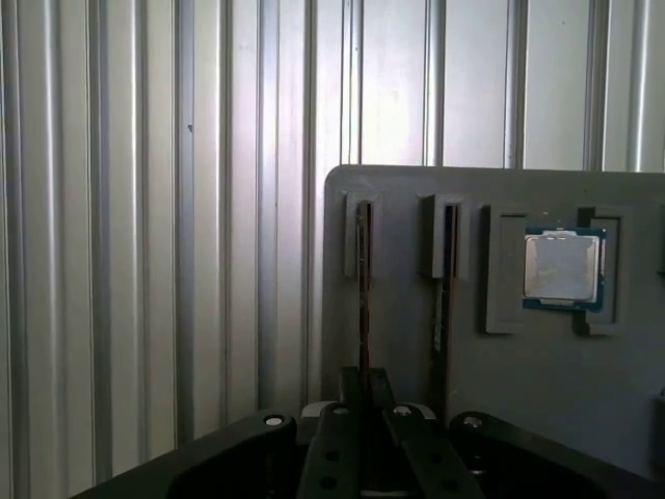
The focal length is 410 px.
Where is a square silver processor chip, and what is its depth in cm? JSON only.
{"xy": [564, 257], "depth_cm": 18.2}
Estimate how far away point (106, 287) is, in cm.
19.5
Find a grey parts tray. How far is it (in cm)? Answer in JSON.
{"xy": [574, 376], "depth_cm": 19.4}
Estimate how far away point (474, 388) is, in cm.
19.4
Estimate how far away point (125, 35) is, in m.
0.19
